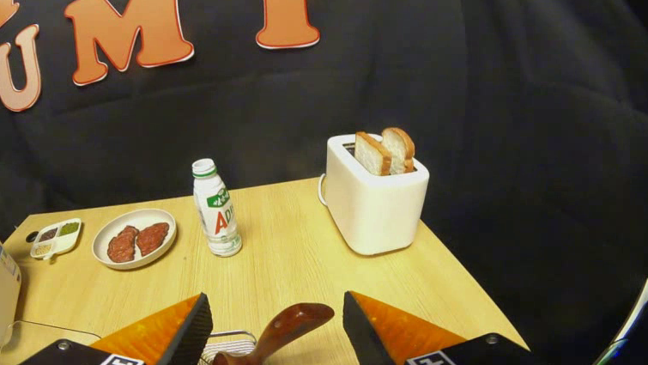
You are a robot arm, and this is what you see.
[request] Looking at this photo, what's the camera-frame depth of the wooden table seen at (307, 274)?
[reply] 41.2 centimetres
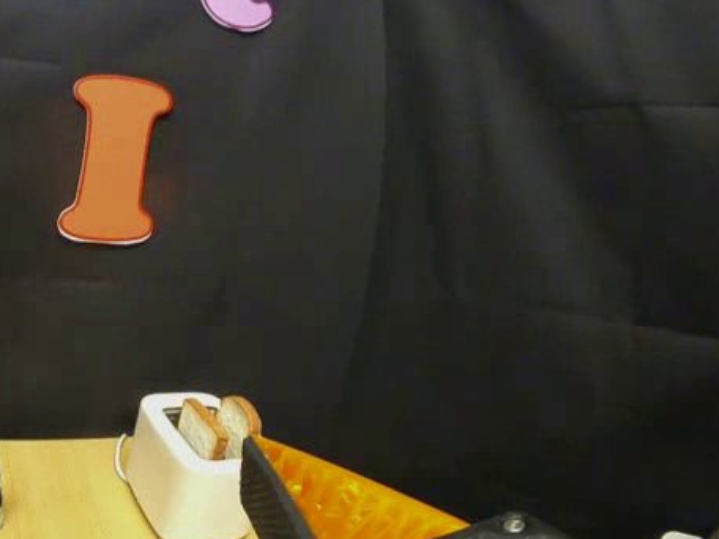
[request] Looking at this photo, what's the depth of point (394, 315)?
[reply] 100.0 centimetres
